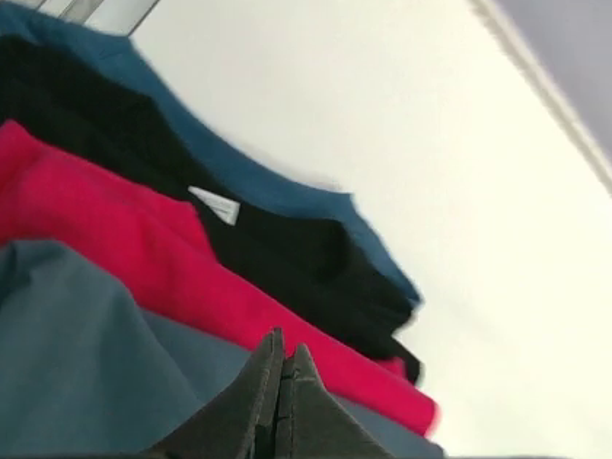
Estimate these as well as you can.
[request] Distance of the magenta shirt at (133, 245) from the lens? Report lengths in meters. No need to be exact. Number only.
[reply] 0.22
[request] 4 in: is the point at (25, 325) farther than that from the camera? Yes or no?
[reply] yes
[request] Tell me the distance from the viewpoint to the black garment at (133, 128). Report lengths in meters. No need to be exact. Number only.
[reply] 0.27
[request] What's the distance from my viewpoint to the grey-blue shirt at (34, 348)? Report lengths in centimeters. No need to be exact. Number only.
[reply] 18
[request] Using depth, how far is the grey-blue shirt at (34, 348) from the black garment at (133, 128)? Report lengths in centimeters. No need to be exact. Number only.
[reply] 12
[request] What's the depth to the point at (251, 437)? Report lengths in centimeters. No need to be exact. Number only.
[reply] 8
